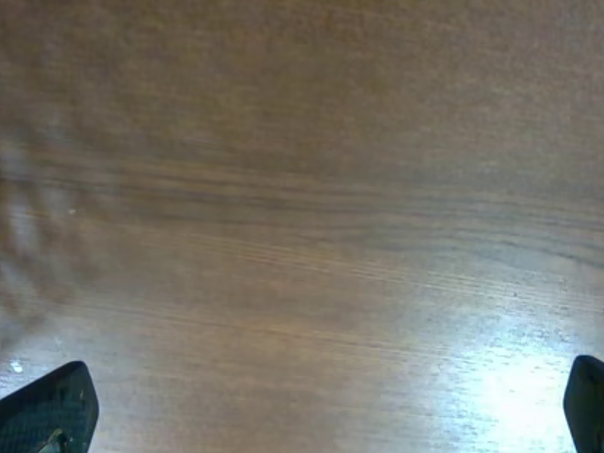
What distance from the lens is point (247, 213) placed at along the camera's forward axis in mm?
259

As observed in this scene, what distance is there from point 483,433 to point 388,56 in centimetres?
23.9

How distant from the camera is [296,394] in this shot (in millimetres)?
297

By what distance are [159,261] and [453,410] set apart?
7.88 inches

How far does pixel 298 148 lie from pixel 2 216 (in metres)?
0.162

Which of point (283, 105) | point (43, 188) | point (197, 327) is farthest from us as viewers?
point (197, 327)

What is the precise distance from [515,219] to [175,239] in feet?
0.605

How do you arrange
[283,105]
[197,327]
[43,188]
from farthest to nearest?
[197,327]
[43,188]
[283,105]

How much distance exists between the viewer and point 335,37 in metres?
0.226

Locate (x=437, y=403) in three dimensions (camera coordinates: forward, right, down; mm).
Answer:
(295, 85, 110)

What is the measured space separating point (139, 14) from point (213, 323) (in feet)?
0.546

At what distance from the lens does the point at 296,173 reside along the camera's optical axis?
250mm

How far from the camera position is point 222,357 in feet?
0.952

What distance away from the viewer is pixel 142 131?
0.807ft

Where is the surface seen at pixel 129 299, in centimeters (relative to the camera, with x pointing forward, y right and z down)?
(27.9, -9.7, 4.1)

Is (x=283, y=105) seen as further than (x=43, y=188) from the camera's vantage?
No

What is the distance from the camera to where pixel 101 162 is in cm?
25.2

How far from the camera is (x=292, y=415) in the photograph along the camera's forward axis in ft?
0.992

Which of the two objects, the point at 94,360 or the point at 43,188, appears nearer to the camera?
the point at 43,188

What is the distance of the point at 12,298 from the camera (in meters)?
0.282

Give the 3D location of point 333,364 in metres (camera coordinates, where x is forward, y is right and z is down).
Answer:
(0.289, 0.020, 0.083)

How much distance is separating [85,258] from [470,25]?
0.768 feet

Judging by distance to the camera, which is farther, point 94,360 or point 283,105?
point 94,360
